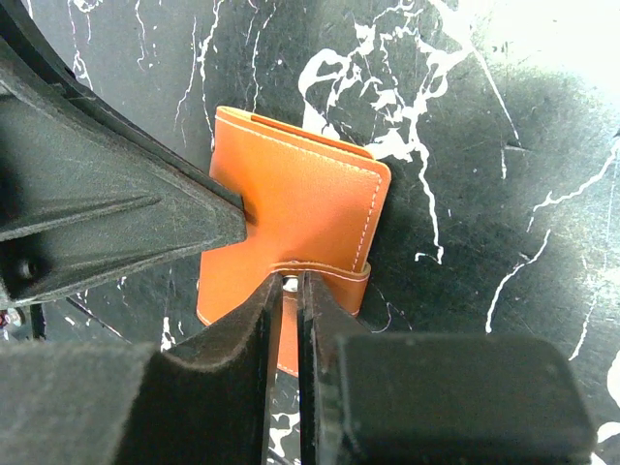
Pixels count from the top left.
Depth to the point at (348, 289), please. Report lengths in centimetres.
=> The camera is 14.8 centimetres from the point at (348, 289).
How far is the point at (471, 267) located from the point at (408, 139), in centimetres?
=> roughly 5.2 centimetres
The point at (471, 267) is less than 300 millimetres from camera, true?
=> yes
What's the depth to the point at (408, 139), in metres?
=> I'd estimate 0.136 metres.
